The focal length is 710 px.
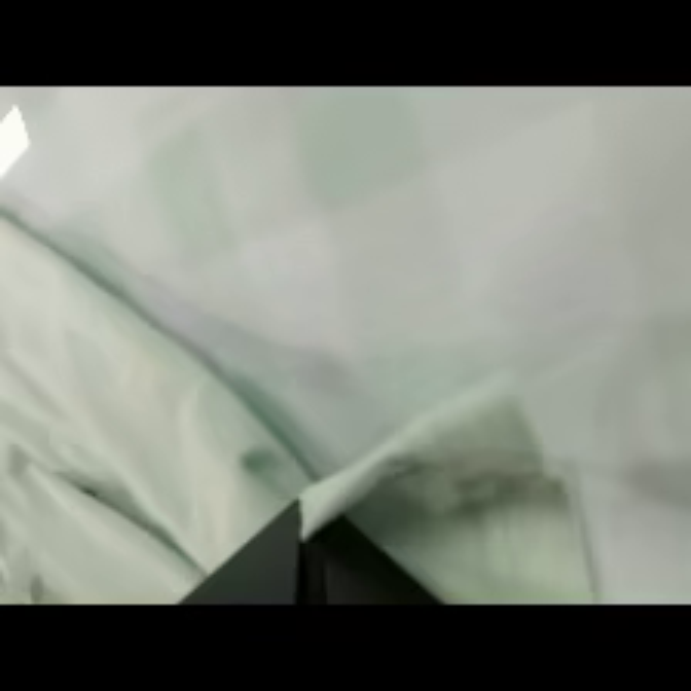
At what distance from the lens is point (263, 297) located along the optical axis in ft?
0.754

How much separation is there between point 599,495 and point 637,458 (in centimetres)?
1.4

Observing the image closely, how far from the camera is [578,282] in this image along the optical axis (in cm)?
15.0

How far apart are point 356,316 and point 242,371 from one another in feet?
0.215

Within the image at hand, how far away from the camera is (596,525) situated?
6.55 inches

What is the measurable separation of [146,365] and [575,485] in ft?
0.586

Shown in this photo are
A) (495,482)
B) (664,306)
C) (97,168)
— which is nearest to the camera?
(664,306)

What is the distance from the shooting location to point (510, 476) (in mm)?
181

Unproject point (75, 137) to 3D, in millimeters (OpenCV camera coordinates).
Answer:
(-91, -101, 288)

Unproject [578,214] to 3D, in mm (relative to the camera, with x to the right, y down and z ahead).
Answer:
(57, -35, 146)

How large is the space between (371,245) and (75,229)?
0.174 meters

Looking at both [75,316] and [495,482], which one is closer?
[495,482]

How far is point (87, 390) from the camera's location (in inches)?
12.54

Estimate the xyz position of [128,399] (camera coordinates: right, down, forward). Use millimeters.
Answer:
(-73, 7, 302)

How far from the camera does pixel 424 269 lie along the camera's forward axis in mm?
178

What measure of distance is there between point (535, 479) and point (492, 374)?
0.029m

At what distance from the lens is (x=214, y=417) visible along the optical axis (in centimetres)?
26.8

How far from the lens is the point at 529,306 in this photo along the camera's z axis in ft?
0.526

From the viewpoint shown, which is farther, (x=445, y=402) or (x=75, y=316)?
(x=75, y=316)

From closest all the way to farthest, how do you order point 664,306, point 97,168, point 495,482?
point 664,306 → point 495,482 → point 97,168

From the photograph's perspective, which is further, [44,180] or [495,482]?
[44,180]

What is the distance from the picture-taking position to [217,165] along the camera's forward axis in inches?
8.95

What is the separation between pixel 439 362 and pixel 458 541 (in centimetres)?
5.4
